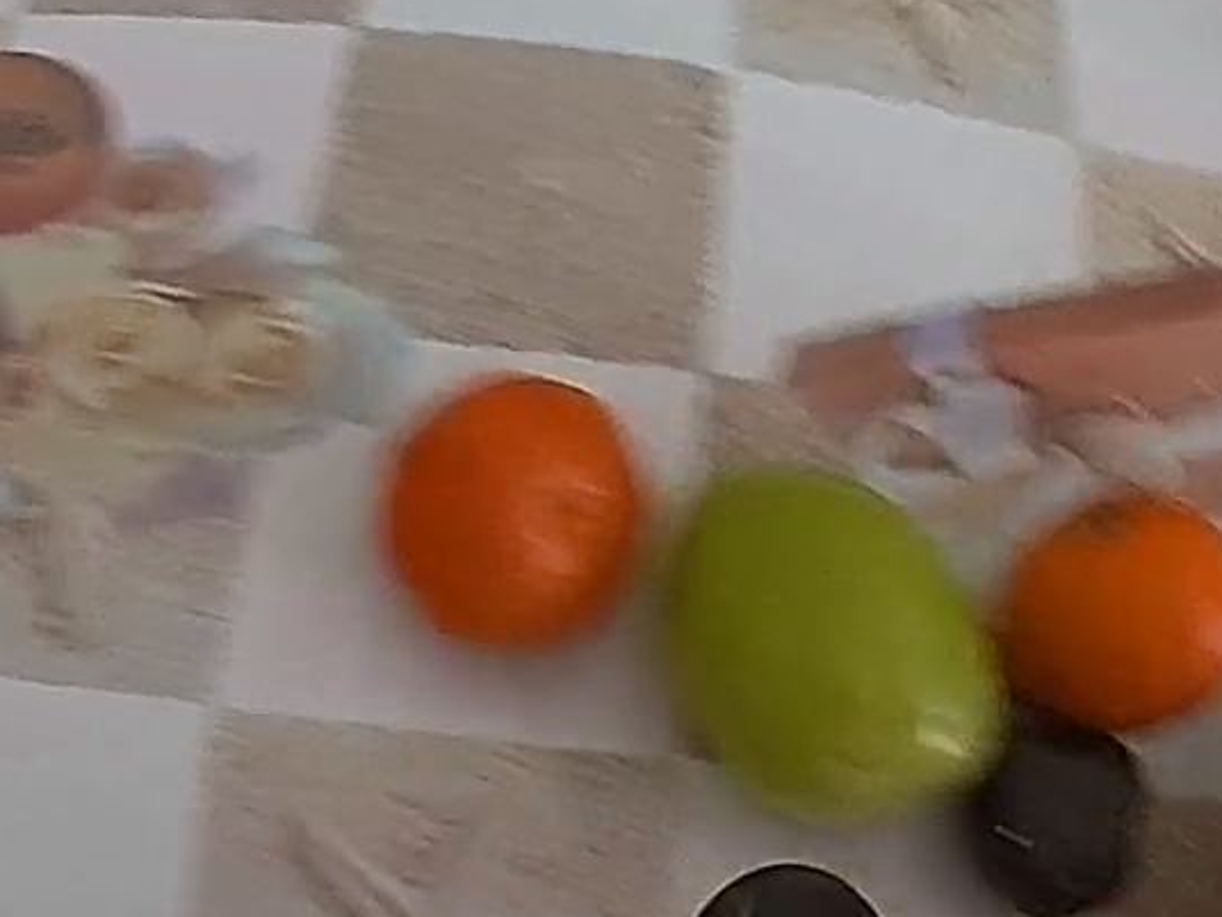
direction to move the green fruit seen at x=833, y=662 to reach the dark round fruit seen at x=1061, y=808, left or right: right
The vertical direction in the picture that takes the green fruit seen at x=833, y=662 to the dark round fruit seen at x=1061, y=808 is down.
